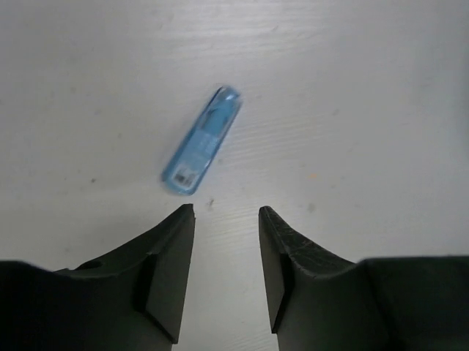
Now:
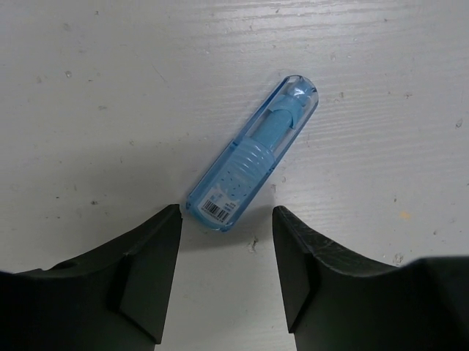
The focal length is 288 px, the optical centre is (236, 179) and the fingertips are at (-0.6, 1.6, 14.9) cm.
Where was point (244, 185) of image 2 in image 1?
[200, 160]
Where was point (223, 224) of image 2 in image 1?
[189, 189]
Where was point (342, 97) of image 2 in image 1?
[259, 98]
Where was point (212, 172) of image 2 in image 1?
[178, 153]
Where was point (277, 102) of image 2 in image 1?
[215, 105]
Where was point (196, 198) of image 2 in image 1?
[169, 173]
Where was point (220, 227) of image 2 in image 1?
[187, 191]
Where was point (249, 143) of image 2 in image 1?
[201, 133]
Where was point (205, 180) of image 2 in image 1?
[174, 159]
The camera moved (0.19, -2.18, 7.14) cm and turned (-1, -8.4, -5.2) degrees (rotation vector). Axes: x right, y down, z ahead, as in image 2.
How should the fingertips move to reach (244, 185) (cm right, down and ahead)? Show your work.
Same point in image 1: (200, 160)
Lens distortion: small
Without the rotation = (200, 160) rotated by (1, 8.4, 5.2) degrees = (244, 154)
Disparity in y = 154 − 185 = -31 px
Pixels from centre = 154 − 179 = -25 px
Depth = (focal length × move down − pixels from centre × move ahead) / disparity = (288 × (-2.18) − (-25) × 7.14) / (-31) = (-627.84 − (-178.5)) / (-31) = -449.34 / (-31) = 14.5 cm
Right of the camera = (x − centre x) × depth / focal length = (244 − 236) × 14.5 / 288 = 0.4 cm
Down from the camera = (y − centre y) × depth / focal length = (185 − 179) × 14.5 / 288 = 0.3 cm
Offset = (right, down, depth) − fingertips = (0.4, 0.3, 14.5) − (-0.6, 1.6, 14.9) = (1.0, -1.3, -0.4) cm
Between the fingers? maybe
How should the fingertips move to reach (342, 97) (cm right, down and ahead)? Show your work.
Same point in image 1: (259, 98)
Lens distortion: small
Without the rotation = (259, 98) rotated by (1, 8.4, 5.2) degrees = (310, 95)
Disparity in x = 310 − 342 = -32 px
Pixels from centre = 310 − 236 = 74 px
Depth = (focal length × move right − pixels from centre × move ahead) / disparity = (288 × 0.19 − 74 × 7.14) / (-32) = (54.72 − 528.36) / (-32) = -473.64 / (-32) = 14.8 cm
Right of the camera = (x − centre x) × depth / focal length = (342 − 236) × 14.8 / 288 = 5.4 cm
Down from the camera = (y − centre y) × depth / focal length = (97 − 179) × 14.8 / 288 = -4.2 cm
Offset = (right, down, depth) − fingertips = (5.4, -4.2, 14.8) − (-0.6, 1.6, 14.9) = (6.0, -5.8, -0.1) cm
Between the fingers? no
